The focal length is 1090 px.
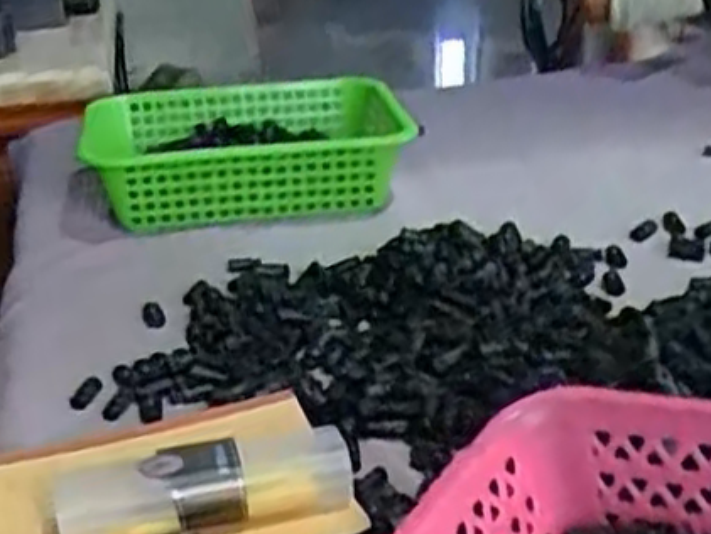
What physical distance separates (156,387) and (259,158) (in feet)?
0.91

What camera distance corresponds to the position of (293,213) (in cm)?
99.1

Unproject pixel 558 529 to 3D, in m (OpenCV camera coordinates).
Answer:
(0.089, 0.116, 0.485)

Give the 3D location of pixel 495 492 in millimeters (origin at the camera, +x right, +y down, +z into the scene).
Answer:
(59, 96, 468)

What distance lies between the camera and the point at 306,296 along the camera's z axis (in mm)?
842

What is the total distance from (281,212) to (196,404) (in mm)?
322

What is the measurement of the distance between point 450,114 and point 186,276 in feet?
2.15

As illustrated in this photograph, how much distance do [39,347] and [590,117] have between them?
0.86 metres

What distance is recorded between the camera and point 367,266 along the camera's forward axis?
852 mm

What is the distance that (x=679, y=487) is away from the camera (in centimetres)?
46.4

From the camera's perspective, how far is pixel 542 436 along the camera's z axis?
0.48 meters

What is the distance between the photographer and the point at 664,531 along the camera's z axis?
0.47 meters

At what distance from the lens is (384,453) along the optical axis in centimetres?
65.6

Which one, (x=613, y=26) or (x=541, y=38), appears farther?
(x=541, y=38)

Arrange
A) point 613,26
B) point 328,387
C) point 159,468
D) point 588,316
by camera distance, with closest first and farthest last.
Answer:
point 159,468, point 328,387, point 588,316, point 613,26

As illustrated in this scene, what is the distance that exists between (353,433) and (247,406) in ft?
0.22

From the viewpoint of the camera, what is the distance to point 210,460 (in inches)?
22.69

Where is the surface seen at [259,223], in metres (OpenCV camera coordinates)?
(-0.089, -0.039, 0.999)

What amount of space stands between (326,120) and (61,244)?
0.32 metres

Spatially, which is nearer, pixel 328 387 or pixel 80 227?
pixel 328 387

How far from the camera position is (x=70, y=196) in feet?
3.41

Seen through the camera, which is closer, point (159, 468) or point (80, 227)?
point (159, 468)

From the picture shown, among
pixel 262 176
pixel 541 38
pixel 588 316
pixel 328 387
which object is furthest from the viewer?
pixel 541 38
